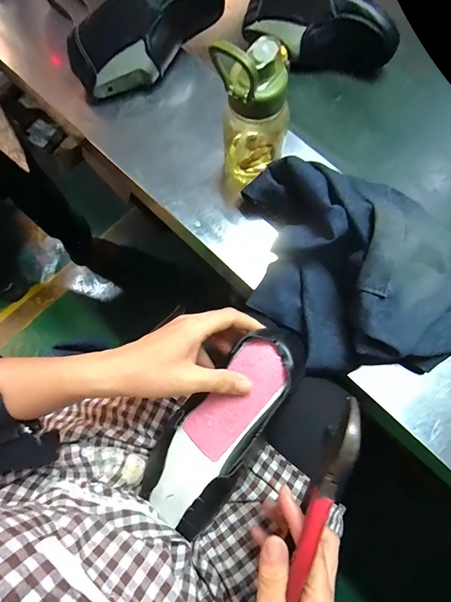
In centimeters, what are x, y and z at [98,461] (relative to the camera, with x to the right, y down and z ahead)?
(-13.9, 17.6, 34.5)

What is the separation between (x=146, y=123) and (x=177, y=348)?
1.534 feet

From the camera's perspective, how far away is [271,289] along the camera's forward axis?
1.516 feet

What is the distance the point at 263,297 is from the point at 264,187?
0.511 ft

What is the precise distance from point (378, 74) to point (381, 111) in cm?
7.1

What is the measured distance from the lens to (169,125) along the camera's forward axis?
585mm

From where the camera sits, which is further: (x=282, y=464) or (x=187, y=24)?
(x=187, y=24)

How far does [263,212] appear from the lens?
536 millimetres

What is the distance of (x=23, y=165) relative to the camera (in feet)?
2.506

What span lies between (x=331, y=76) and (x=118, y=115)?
39.7 centimetres

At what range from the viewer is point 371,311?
390 mm

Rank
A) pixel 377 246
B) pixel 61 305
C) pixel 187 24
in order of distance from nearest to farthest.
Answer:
pixel 377 246
pixel 187 24
pixel 61 305

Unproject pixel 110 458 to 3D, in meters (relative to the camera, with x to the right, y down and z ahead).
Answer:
(-0.125, 0.171, 0.342)

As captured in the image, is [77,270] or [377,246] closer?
[377,246]

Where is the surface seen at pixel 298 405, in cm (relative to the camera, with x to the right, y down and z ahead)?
(9.0, 13.0, 39.8)

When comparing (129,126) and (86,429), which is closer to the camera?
(86,429)

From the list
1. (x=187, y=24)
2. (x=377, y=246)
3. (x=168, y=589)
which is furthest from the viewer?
(x=187, y=24)

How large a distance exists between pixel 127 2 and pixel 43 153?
111.1 cm

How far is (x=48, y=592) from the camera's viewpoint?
176mm

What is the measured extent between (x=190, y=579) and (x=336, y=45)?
32.28 inches

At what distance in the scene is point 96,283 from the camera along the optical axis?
1303 millimetres

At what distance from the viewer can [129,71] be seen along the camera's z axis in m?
0.591

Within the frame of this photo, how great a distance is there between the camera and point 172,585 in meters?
0.251
